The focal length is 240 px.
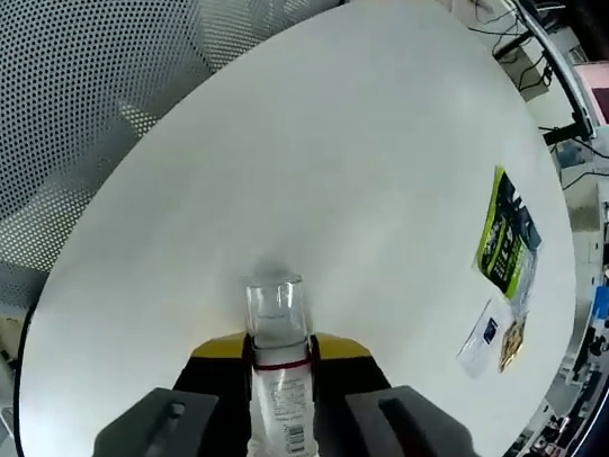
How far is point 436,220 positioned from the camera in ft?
0.508

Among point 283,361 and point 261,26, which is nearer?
point 283,361

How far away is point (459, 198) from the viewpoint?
0.162 metres

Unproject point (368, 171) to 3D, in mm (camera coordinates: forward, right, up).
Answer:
(143, 41, 36)

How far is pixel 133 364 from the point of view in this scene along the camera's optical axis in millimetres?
103

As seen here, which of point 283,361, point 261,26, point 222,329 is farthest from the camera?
point 261,26

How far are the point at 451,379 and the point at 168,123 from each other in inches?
12.09

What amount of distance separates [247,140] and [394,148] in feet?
0.320

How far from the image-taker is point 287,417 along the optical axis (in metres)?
0.091

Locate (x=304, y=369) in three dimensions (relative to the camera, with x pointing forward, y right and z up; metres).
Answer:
(0.097, 0.001, -0.066)

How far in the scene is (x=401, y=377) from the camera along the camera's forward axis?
0.474ft

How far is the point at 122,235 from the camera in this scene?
10.8 cm

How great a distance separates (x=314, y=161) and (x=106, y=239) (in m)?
0.134

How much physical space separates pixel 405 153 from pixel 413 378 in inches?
6.73

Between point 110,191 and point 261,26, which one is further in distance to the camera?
point 261,26

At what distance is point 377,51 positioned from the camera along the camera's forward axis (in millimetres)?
155

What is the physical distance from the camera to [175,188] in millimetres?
117
